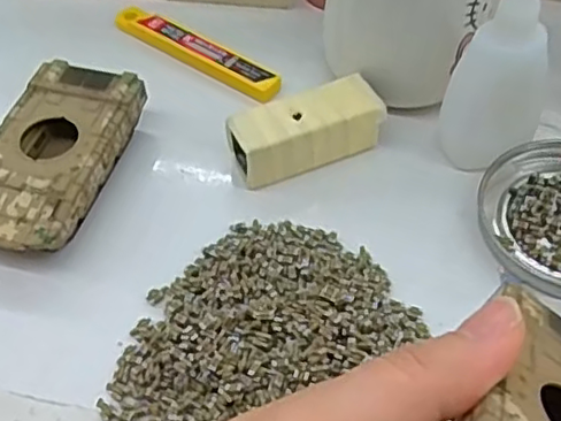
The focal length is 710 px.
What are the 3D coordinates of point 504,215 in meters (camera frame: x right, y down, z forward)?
(0.094, 0.002, 0.300)

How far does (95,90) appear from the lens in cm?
32.5

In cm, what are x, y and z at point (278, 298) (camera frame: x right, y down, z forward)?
(-0.1, 3.4, 27.5)

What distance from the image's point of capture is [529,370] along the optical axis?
0.165 m

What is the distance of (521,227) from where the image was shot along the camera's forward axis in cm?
29.6

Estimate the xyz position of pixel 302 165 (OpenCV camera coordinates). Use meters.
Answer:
(0.010, -0.020, 0.318)

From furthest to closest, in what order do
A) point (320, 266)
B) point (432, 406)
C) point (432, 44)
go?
1. point (432, 44)
2. point (320, 266)
3. point (432, 406)

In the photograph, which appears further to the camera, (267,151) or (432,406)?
(267,151)

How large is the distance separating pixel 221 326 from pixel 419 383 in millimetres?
129

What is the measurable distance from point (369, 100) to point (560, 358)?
0.525 feet

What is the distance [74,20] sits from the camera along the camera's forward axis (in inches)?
16.12

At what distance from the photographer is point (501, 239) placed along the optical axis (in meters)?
0.294

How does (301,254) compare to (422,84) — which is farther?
(422,84)

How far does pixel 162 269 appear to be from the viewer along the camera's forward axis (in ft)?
0.964

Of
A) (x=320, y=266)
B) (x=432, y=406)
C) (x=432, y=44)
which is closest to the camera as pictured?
(x=432, y=406)

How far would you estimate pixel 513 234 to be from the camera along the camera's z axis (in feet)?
0.967

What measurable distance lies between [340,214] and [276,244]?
0.128 feet

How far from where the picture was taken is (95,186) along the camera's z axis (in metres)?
0.303

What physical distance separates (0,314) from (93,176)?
66mm

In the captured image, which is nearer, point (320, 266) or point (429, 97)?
point (320, 266)

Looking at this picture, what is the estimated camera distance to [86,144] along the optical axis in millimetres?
303

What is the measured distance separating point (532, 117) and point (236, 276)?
148 mm

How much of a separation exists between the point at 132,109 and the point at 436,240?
0.482 feet
